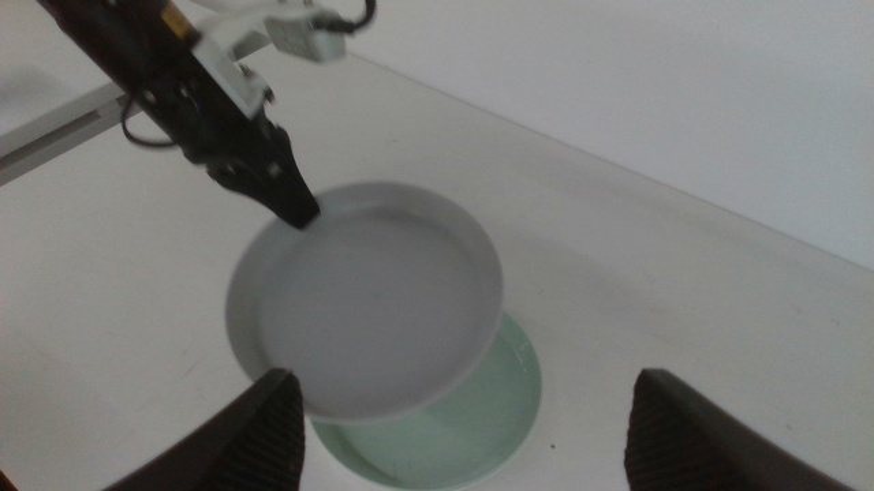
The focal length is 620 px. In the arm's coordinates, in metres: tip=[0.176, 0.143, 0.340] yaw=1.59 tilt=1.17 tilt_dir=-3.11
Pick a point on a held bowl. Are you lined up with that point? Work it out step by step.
Held bowl: at (369, 300)
Going straight down, the gripper lands: below the image
Offset right in the image ≈ -0.062 m
Offset up in the image ≈ 0.227 m
Image right, in the arm's axes = (cos(yaw), sin(yaw)) = (cos(1.59), sin(1.59)) = (-0.019, 1.000)
Image up, in the arm's axes = (-sin(yaw), cos(yaw)) = (-1.000, -0.019)
Move = offset right · image right + offset up · image up = -0.062 · (-0.019, 1.000) + 0.227 · (-1.000, -0.019) = (-0.226, -0.066) m
Goal = tip + move = (0.176, 0.143) + (-0.226, -0.066) = (-0.050, 0.077) m
Distance to move = √((-0.226)² + (-0.066)²) = 0.235 m
Lined up (within 0.02 m)? 0.235 ≥ 0.02, so no
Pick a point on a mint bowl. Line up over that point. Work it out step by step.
Mint bowl: at (470, 437)
Going straight down, the gripper lands: below the image
Offset right in the image ≈ 0.012 m
Offset up in the image ≈ 0.183 m
Image right, in the arm's axes = (cos(yaw), sin(yaw)) = (cos(1.59), sin(1.59)) = (-0.019, 1.000)
Image up, in the arm's axes = (-sin(yaw), cos(yaw)) = (-1.000, -0.019)
Move = offset right · image right + offset up · image up = 0.012 · (-0.019, 1.000) + 0.183 · (-1.000, -0.019) = (-0.183, 0.009) m
Goal = tip + move = (0.176, 0.143) + (-0.183, 0.009) = (-0.007, 0.152) m
Distance to move = √((-0.183)² + 0.009²) = 0.183 m
Lined up to begin with (within 0.02 m)? 0.183 ≥ 0.02, so no
